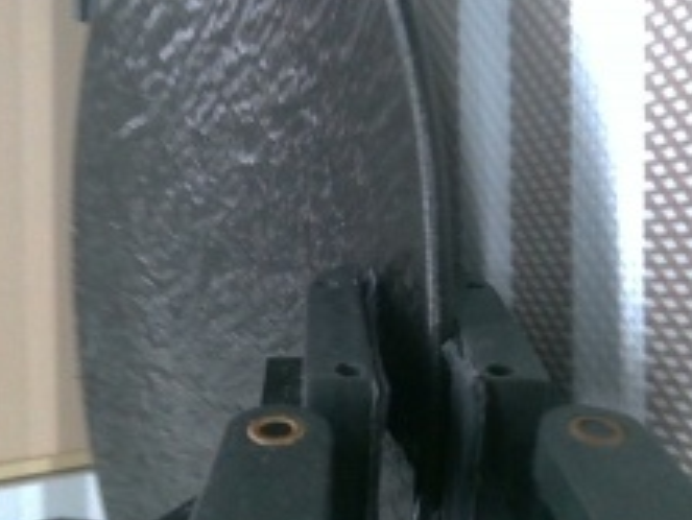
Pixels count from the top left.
the point at column 36, row 249 range from camera	45.4 inches
sensor-to-point at column 330, row 368 distance	3.2 inches
the point at column 609, row 446 depth value	2.6 inches
